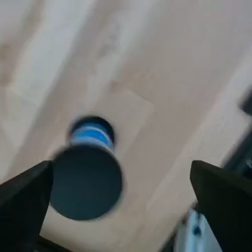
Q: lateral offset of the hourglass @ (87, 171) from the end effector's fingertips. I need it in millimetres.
Left 17 millimetres.
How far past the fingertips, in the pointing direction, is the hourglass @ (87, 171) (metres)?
0.008 metres.
